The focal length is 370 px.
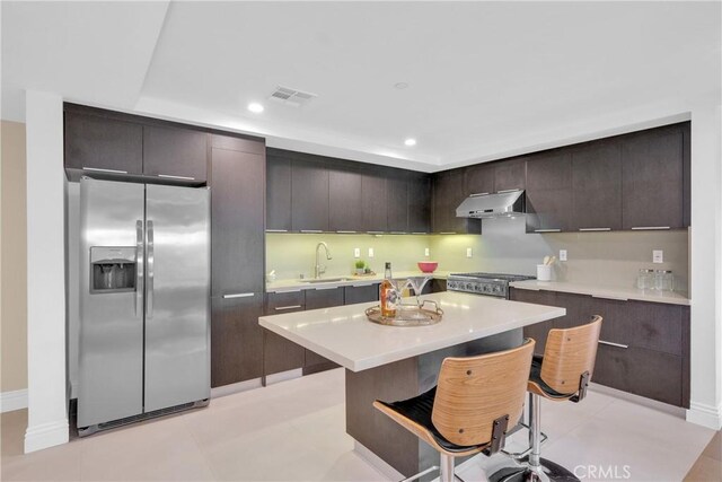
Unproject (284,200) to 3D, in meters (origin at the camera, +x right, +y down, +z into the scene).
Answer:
(-0.84, -0.45, 4.08)

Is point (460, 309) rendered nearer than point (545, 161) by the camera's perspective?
Yes

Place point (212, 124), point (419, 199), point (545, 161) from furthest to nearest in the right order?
point (419, 199)
point (545, 161)
point (212, 124)

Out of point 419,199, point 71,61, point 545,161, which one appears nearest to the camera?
point 71,61

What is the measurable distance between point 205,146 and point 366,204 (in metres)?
2.10

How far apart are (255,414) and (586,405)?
2.74 m

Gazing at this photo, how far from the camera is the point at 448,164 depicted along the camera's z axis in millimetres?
4906

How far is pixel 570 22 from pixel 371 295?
3.21 m

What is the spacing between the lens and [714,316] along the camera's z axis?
2.76 m

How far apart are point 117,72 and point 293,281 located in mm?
2548

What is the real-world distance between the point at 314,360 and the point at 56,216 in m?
2.54

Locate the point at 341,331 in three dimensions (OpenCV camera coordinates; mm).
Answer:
(-96, 439, 1804)

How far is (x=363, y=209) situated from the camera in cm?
474

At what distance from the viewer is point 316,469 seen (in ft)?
7.41

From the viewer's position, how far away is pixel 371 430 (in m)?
2.27

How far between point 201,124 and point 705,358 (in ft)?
14.5

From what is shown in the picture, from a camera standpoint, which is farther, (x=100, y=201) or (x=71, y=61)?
(x=100, y=201)

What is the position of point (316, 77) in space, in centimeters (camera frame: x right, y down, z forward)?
(-31, -114, 259)

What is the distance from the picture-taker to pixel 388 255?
17.7ft

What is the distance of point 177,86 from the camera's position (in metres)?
2.69

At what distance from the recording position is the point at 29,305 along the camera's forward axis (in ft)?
8.11

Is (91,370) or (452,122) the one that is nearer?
(91,370)

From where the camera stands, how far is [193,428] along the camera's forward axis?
2.77m
